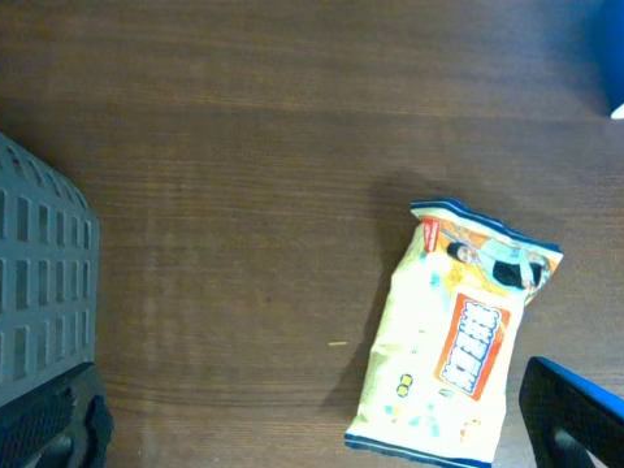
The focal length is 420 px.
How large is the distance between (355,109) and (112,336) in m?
0.30

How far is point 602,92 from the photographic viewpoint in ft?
1.34

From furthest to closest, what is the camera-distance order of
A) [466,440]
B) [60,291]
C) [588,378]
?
[588,378], [466,440], [60,291]

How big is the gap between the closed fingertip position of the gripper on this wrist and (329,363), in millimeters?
288

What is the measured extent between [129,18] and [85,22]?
4.1 cm

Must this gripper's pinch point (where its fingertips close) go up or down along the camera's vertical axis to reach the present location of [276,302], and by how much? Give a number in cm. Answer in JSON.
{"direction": "down", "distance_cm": 2.6}

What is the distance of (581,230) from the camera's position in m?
0.39

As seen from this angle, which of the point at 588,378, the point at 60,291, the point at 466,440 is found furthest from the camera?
the point at 588,378

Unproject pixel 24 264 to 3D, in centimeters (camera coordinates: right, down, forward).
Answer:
(-15.6, 1.7, 22.8)

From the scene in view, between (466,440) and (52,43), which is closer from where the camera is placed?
(466,440)

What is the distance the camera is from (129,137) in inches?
15.11

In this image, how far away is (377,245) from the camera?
0.38 m

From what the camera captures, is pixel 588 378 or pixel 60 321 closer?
pixel 60 321

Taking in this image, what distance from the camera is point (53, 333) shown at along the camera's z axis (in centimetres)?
27.1

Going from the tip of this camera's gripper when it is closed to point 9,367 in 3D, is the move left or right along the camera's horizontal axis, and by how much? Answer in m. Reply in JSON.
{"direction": "left", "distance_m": 0.153}

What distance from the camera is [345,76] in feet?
1.31

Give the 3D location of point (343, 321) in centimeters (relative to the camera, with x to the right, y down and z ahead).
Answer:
(2.8, 7.8, 37.6)

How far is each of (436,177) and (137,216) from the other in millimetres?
275

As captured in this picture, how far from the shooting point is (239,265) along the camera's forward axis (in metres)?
0.38

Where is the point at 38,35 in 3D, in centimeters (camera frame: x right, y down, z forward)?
(-25.3, -18.3, 38.9)

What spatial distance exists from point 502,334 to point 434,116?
0.21 meters

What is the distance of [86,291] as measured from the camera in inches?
13.32

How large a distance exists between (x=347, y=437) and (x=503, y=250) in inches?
7.84

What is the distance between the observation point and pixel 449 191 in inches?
15.45

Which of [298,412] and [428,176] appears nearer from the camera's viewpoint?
[298,412]

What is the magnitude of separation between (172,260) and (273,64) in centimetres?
20.4

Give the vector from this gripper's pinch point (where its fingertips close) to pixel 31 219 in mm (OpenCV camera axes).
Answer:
(-158, -42, 143)
